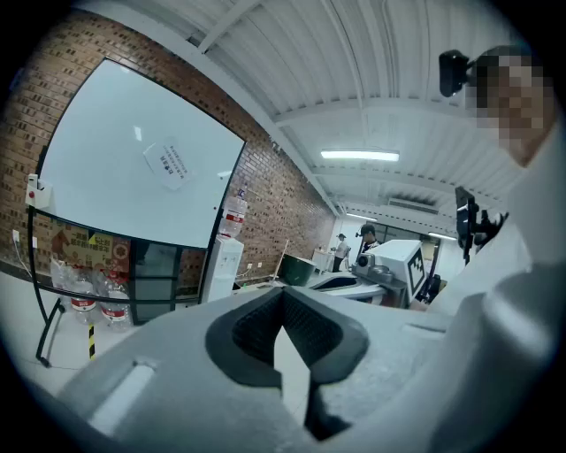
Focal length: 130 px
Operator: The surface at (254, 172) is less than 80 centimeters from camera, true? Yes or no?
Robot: No
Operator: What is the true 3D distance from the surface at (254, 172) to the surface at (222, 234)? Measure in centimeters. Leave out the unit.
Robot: 100.4
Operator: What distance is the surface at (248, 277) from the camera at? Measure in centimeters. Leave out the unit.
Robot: 224.4
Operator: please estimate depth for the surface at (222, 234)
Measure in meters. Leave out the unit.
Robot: 1.526
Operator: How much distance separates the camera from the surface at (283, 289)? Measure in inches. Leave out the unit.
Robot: 4.0
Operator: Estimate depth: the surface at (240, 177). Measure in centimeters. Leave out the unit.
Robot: 169.3
